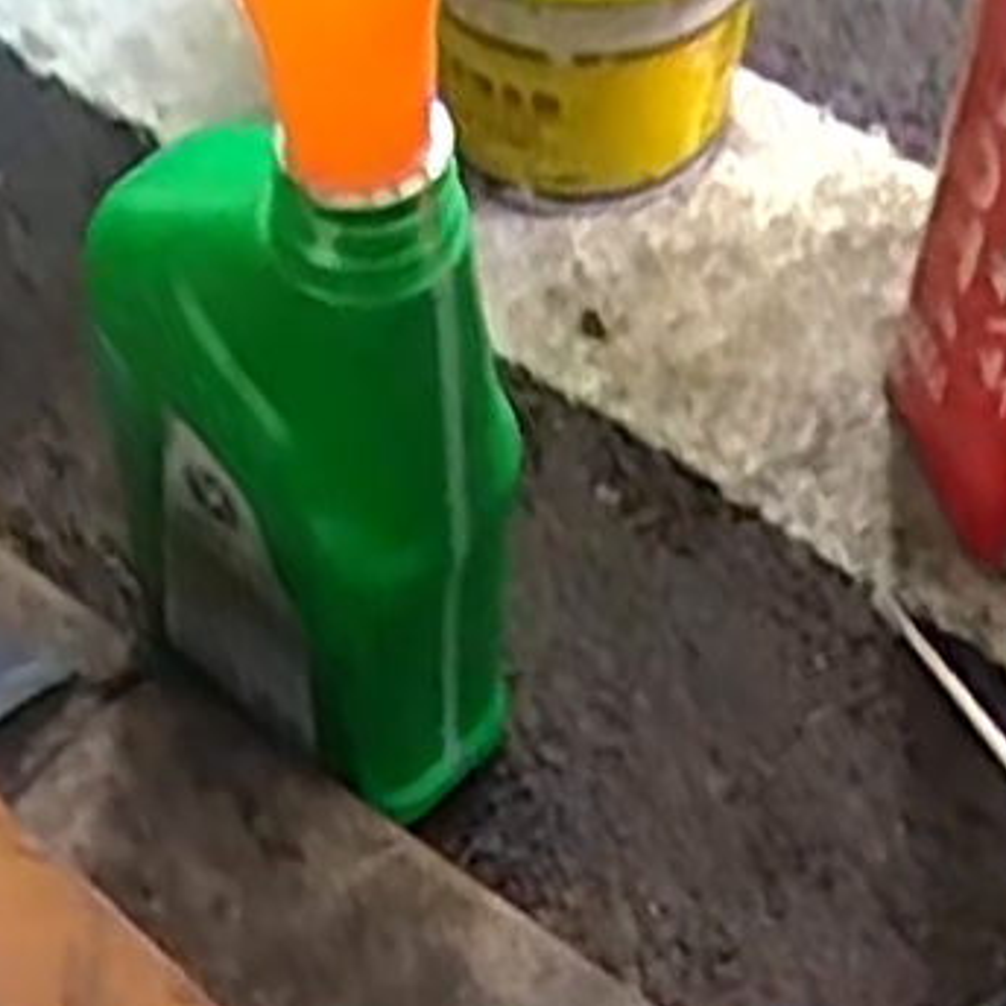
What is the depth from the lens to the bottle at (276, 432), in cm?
53.9
